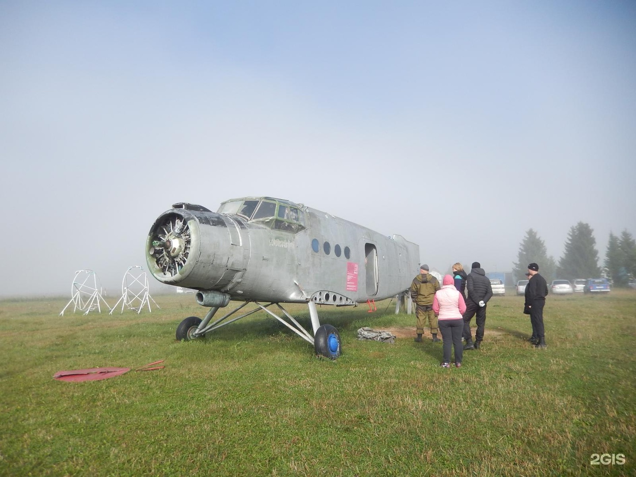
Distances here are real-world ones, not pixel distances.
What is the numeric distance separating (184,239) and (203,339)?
457 centimetres

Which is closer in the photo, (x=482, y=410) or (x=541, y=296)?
(x=482, y=410)

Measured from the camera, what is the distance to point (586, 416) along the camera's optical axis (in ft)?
17.0

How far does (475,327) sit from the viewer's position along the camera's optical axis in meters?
14.8

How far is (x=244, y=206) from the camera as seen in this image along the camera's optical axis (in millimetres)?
9844

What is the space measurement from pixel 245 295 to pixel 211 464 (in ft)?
18.0

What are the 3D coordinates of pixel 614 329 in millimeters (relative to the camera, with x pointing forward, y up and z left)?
(13312, -3412, -11149)

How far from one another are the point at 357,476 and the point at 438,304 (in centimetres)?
539

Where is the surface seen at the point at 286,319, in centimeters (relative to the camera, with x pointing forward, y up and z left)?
(1723, -397, 152)

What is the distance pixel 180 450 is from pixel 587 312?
73.5ft

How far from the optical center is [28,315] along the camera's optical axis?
23.5m

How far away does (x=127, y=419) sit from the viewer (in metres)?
5.23

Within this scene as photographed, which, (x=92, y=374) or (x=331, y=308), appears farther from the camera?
(x=331, y=308)

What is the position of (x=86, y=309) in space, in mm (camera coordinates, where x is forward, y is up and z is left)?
(26016, -5240, 16985)

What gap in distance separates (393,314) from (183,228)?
14569 millimetres

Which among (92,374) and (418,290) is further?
(418,290)

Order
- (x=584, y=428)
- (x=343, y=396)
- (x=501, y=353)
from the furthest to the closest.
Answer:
(x=501, y=353), (x=343, y=396), (x=584, y=428)

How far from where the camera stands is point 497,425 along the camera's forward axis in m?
4.93

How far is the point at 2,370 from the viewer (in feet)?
27.0

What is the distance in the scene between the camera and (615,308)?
21.6 meters

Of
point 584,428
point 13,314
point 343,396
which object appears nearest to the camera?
point 584,428

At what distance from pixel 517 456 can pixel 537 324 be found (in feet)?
25.4

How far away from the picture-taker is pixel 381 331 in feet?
39.3
